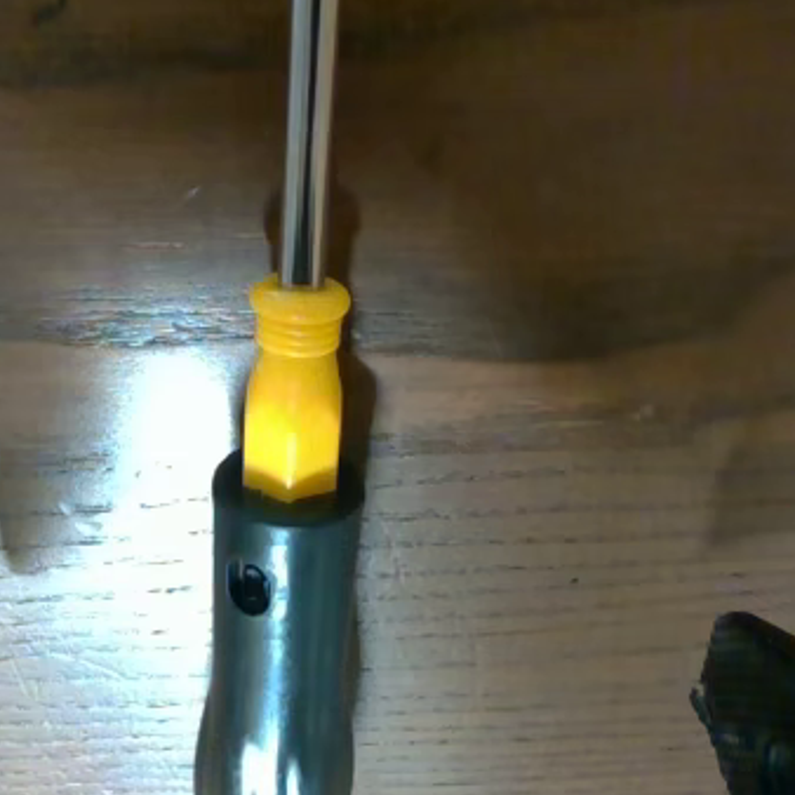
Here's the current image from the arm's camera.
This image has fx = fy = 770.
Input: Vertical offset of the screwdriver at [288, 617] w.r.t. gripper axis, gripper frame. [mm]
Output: up by 11 mm
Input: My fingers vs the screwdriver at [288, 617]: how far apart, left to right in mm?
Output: left by 5 mm
